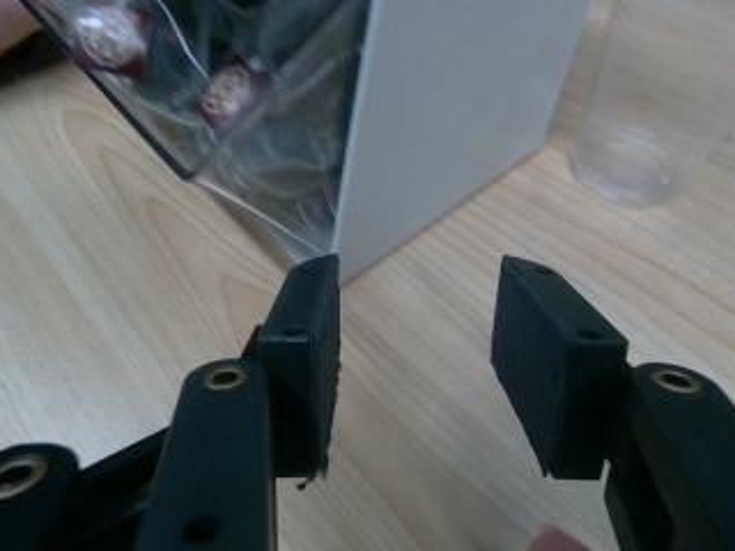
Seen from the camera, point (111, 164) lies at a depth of 23.5 cm.
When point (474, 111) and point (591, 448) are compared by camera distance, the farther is point (474, 111).
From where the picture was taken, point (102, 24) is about 14.0 cm away.
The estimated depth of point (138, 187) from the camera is 22.6 cm.
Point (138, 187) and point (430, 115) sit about 14.1 cm from each other.
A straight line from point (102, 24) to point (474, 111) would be 11.9 cm long.
